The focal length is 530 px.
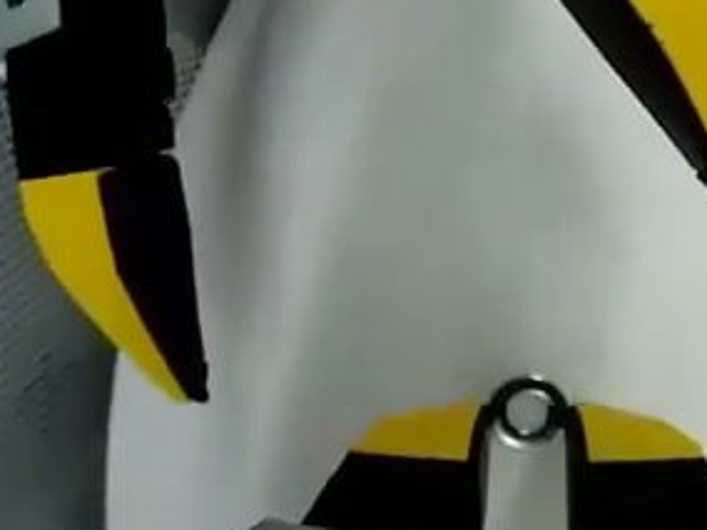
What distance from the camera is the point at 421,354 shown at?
0.431ft

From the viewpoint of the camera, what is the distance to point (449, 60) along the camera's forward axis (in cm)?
13.7

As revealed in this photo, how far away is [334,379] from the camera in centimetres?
13.7

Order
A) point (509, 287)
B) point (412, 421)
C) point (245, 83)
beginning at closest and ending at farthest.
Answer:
point (412, 421) < point (509, 287) < point (245, 83)

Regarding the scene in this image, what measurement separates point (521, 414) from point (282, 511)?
72 millimetres

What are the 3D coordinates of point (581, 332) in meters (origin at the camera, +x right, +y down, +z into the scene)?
(0.055, 0.018, 0.120)

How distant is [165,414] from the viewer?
0.152m

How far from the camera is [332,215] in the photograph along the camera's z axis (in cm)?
14.2

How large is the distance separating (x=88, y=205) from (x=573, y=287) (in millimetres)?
108

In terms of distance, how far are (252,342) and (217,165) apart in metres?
0.052

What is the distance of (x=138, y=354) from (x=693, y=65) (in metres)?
0.103

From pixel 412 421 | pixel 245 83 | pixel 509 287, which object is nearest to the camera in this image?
pixel 412 421

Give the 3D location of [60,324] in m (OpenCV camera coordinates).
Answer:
(-0.102, 0.024, 0.162)

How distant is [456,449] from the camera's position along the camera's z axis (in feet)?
0.305

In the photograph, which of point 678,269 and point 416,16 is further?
point 416,16

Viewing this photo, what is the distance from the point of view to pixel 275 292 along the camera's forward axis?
0.144 metres

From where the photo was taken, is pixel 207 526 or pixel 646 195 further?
pixel 207 526

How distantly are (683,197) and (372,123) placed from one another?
8.6 centimetres

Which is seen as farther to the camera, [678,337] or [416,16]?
[416,16]

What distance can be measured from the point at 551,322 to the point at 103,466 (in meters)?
0.155

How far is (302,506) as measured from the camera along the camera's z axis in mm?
137

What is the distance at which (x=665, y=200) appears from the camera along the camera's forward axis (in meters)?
0.117

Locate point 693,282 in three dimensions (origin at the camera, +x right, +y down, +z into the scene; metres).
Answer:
(0.084, 0.007, 0.113)
